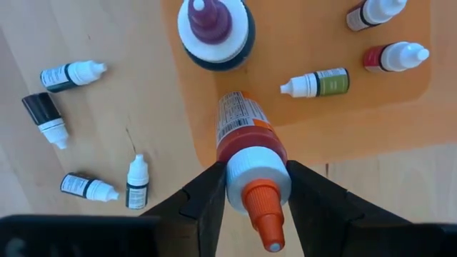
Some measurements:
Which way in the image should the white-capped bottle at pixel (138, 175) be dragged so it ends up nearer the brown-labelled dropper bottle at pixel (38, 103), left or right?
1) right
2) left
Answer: 2) left
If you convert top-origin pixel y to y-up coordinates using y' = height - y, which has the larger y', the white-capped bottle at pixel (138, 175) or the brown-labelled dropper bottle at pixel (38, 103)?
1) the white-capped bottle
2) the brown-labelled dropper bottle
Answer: 2) the brown-labelled dropper bottle
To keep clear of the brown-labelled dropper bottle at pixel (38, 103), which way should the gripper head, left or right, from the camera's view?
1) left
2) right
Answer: 2) right
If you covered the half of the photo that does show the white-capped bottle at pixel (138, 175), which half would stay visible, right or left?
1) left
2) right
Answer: 2) right
